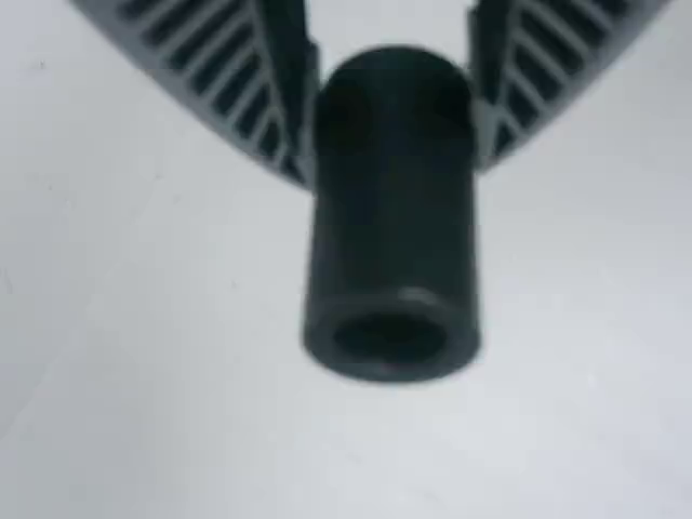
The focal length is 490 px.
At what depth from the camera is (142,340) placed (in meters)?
0.28

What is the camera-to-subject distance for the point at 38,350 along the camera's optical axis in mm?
275

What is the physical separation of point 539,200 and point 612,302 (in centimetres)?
7.7

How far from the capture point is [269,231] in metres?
0.28

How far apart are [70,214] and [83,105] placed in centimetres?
6.0

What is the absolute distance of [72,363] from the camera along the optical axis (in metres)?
0.28

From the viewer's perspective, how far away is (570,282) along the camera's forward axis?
0.966ft

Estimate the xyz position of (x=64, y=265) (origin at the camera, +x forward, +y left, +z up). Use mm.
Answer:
(273, 152, -7)

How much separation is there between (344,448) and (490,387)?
0.09 meters

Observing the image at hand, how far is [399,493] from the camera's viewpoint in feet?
0.97

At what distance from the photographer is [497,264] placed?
0.29 m

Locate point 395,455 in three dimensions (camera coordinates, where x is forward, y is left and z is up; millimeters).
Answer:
(293, -33, -121)

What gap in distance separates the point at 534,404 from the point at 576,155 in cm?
15.1

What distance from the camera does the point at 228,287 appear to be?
0.919 feet

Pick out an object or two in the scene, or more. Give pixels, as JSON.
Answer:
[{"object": "black sleeve", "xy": [391, 271]}]
